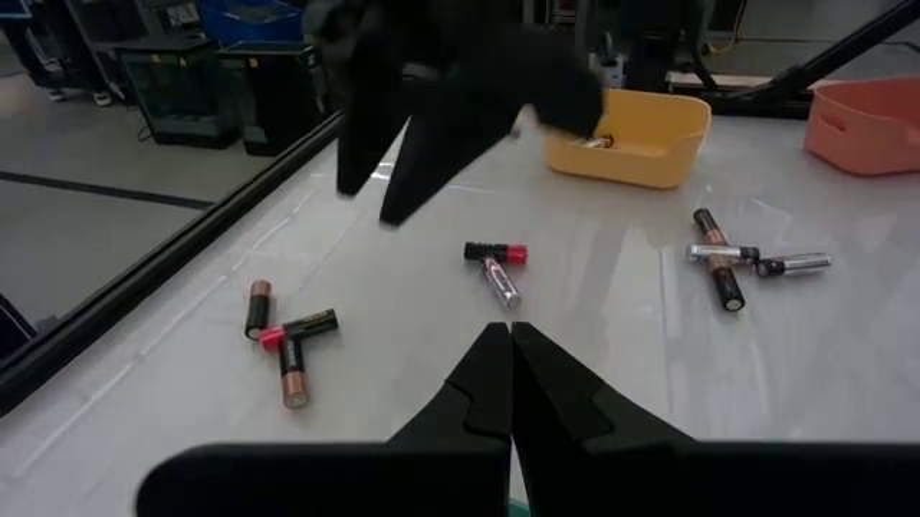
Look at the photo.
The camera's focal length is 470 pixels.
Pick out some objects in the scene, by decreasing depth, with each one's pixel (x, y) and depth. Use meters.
- blue plastic bin: [217, 22], 3.042 m
- orange plastic basket: [867, 127], 0.423 m
- silver battery: [696, 253], 0.350 m
- black and copper battery: [812, 263], 0.340 m
- black and copper battery: [720, 269], 0.332 m
- silver battery: [508, 293], 0.322 m
- black and copper battery: [258, 318], 0.309 m
- black and copper battery: [325, 320], 0.308 m
- black and copper battery: [295, 392], 0.261 m

